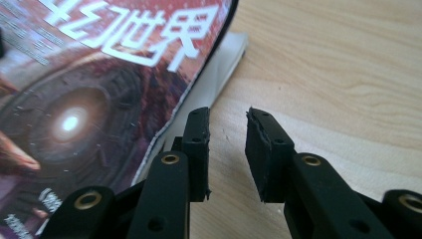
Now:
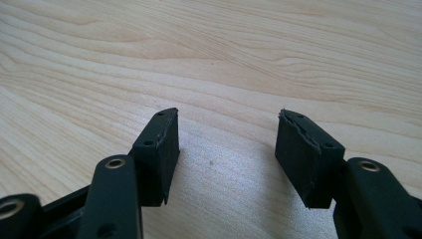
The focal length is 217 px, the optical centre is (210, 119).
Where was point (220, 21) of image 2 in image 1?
[288, 27]
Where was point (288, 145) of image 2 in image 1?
on the gripper
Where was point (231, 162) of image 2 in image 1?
hidden
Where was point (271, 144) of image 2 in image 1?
hidden
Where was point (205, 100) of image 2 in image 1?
hidden
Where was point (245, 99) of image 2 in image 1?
[314, 137]
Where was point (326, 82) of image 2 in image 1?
[405, 121]
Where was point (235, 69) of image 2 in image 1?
[304, 97]
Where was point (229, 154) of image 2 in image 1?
hidden
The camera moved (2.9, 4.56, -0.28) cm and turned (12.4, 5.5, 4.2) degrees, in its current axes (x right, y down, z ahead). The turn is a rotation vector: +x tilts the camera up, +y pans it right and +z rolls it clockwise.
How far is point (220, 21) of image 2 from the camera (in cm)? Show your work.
Same point in image 1: (288, 27)
Lens distortion: small
With the camera's turn undone = (288, 27) rotated by (-12.4, -5.5, -4.2) degrees = (256, 76)
Parallax in y = 76 - 21 = 55 px
Pixels from centre = 76 - 119 = -43 px
Depth = (focal length · move down - pixels from centre · move ahead) / parallax = (217 · 4.56 - (-43) · (-0.28)) / 55 = (989.52 - 12.04) / 55 = 977.48 / 55 = 17.8 cm
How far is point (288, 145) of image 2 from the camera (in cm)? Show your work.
Same point in image 1: it moves with the camera, so can't triangulate
Depth ≈ 8.5 cm
